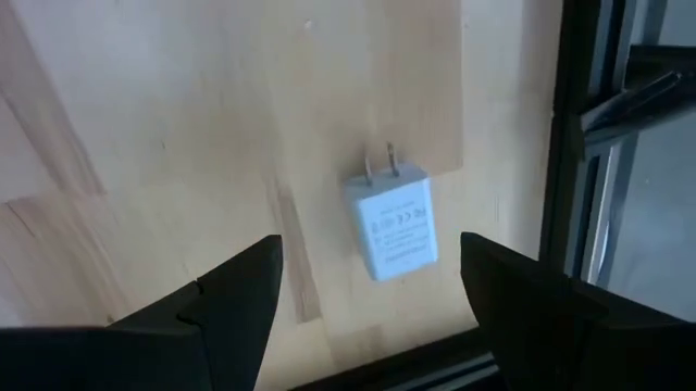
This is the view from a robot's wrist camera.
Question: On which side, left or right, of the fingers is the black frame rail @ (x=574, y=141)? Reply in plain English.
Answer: Right.

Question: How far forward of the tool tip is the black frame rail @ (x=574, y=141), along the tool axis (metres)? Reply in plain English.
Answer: 0.075 m along the approach axis.

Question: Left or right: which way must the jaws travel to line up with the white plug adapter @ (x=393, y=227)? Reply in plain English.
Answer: Hmm, right.

